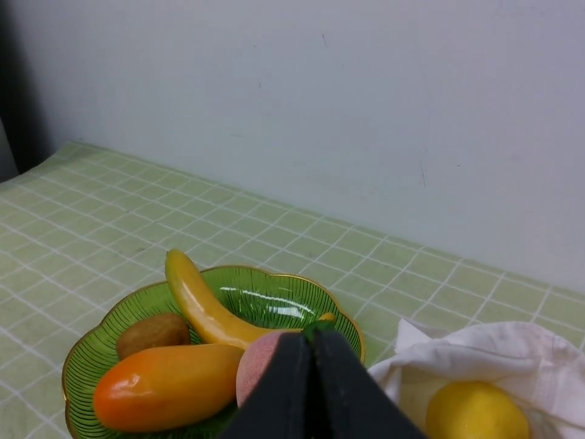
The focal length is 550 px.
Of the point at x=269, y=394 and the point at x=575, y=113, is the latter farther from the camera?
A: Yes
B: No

A

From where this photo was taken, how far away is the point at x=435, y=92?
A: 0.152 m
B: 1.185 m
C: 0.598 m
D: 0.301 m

C

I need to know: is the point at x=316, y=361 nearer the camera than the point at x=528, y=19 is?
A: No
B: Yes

B

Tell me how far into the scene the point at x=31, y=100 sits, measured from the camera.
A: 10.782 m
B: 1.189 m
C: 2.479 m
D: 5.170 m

B

